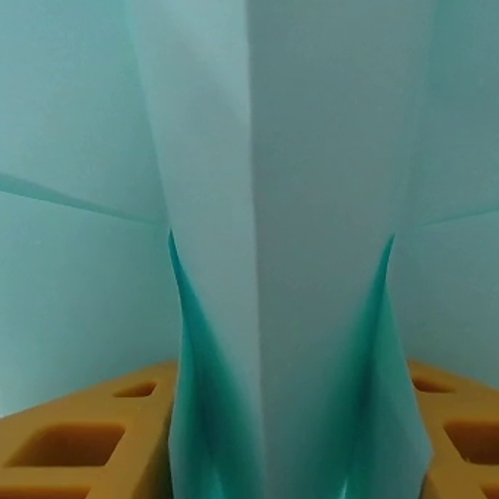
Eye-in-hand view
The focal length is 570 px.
<question>from the fingertips, is the light-blue paper plane at pixel x=279, y=95 under 10 cm away
(yes/no)</question>
<answer>yes</answer>
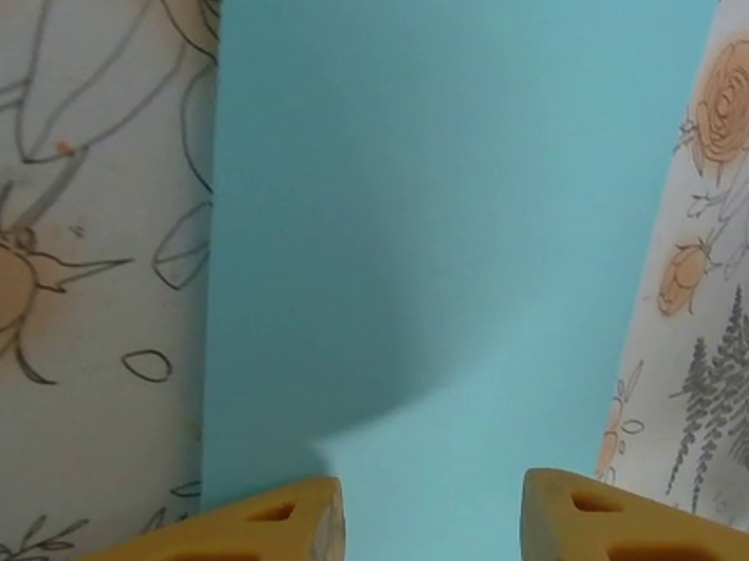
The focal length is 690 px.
<question>from the fingertips, is the paper at pixel x=442, y=181 under 2 cm away
(yes/no)</question>
<answer>no</answer>
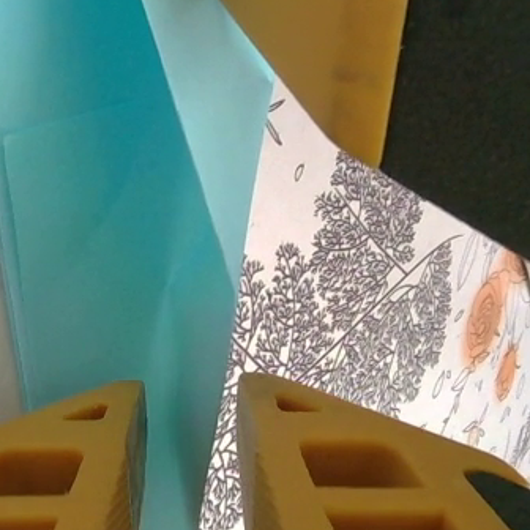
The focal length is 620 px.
<question>from the fingertips, is the light-blue paper at pixel x=92, y=191 under 2.4 cm away
(yes/no)</question>
<answer>no</answer>
